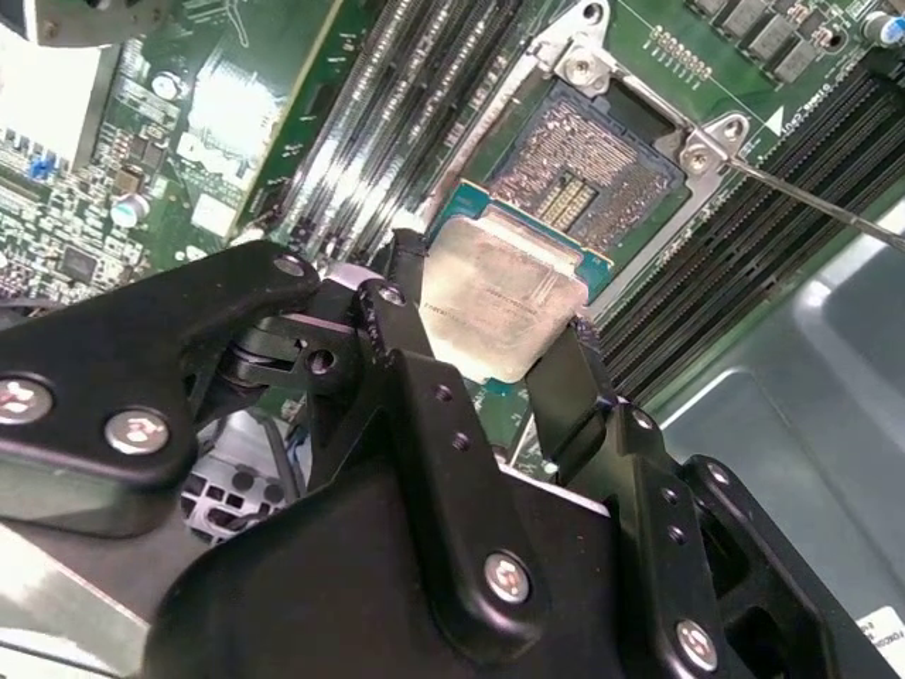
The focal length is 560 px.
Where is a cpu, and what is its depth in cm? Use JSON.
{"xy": [495, 300], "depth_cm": 14.2}
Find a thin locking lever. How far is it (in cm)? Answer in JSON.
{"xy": [810, 200], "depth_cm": 13.8}
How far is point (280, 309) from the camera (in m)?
0.100
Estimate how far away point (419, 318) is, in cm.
11.1
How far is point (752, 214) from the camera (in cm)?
18.4
